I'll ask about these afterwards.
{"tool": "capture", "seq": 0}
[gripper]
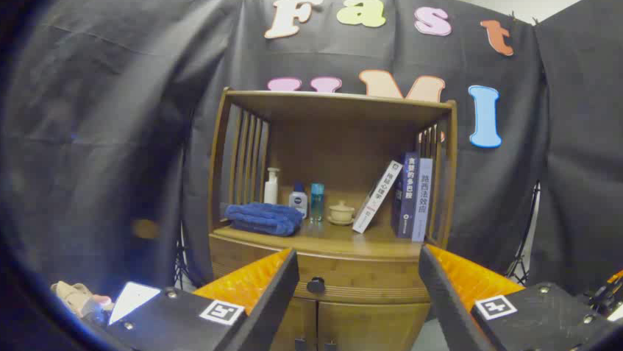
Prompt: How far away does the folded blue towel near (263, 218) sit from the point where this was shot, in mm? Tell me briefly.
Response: 590 mm, roughly.

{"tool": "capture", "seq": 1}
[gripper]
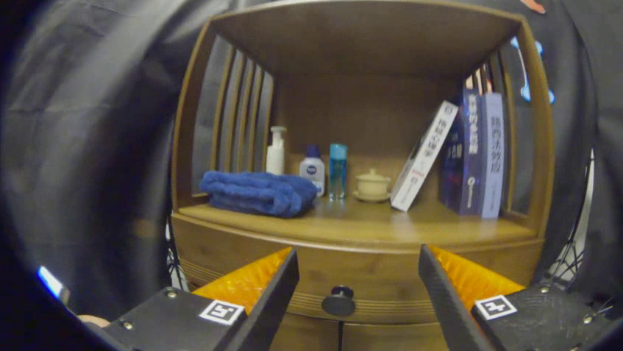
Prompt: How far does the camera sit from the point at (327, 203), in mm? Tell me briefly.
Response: The camera is 491 mm from the point at (327, 203).

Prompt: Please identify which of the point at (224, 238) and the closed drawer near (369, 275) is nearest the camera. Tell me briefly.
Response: Closer: the closed drawer near (369, 275)

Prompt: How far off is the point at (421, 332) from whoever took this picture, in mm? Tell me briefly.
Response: Somewhere near 242 mm.

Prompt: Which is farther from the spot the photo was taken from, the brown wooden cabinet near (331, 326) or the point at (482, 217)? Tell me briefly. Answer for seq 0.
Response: The farther one is the point at (482, 217).

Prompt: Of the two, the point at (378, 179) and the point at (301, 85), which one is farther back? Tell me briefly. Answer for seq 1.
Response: It's the point at (301, 85).

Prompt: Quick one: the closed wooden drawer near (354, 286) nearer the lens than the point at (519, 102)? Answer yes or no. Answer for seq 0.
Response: Yes.

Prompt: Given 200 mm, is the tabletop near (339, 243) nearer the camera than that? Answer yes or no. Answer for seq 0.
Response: No.

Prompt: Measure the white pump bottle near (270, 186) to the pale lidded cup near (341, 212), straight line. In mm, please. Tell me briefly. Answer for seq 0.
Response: Looks like 251 mm.

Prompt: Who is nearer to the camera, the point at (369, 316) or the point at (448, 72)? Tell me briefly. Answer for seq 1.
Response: It looks like the point at (369, 316) is nearer.

